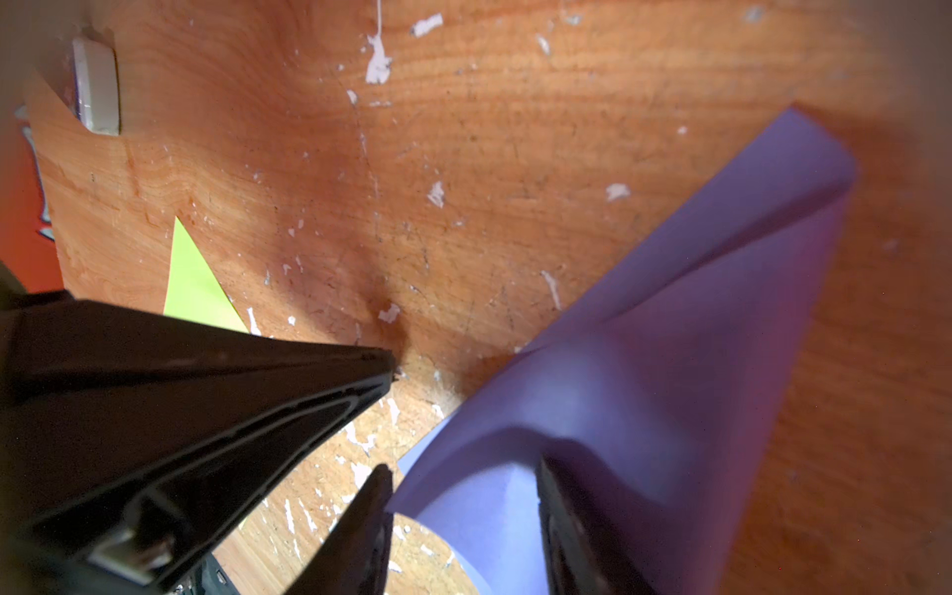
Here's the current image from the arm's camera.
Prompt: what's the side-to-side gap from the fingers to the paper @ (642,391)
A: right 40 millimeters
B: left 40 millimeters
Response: A

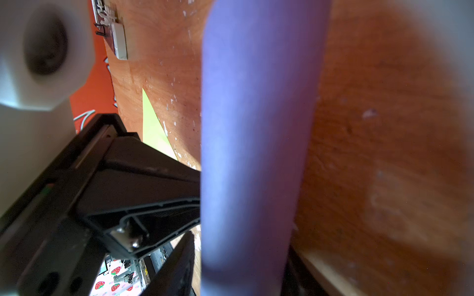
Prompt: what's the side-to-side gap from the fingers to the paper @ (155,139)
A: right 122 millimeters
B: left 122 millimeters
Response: B

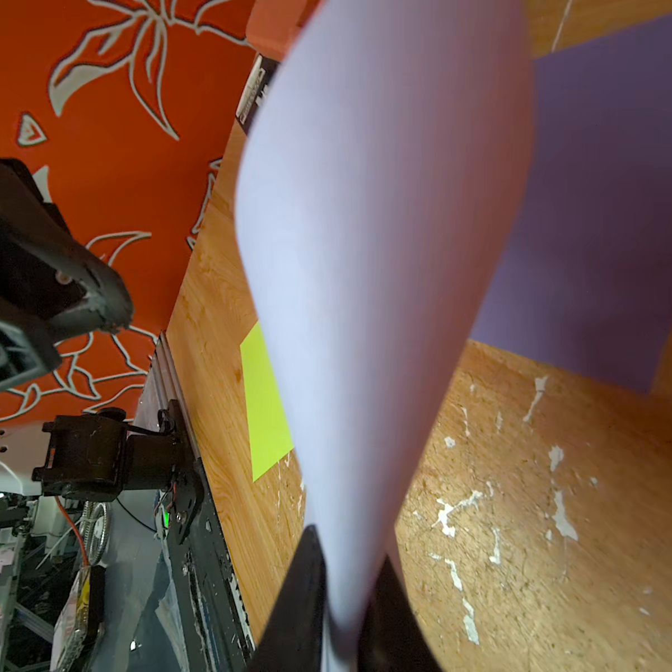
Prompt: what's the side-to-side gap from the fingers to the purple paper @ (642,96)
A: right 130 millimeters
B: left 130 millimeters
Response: A

